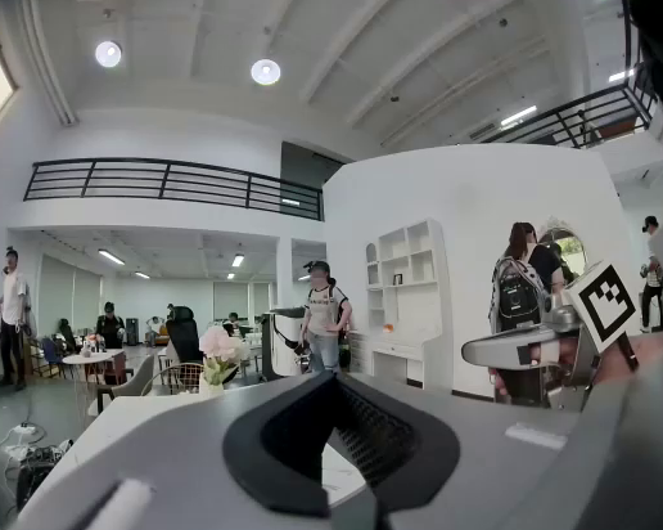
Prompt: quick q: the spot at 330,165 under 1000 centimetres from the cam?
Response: yes

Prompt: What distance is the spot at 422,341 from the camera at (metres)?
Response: approximately 1.532 metres

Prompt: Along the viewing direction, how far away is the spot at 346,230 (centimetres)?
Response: approximately 352.4 centimetres

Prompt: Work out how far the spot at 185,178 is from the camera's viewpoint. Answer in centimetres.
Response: approximately 295.7 centimetres

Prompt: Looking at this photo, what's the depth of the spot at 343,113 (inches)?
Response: approximately 199.5 inches

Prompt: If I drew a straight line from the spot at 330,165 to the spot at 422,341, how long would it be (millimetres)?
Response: approximately 5510 millimetres

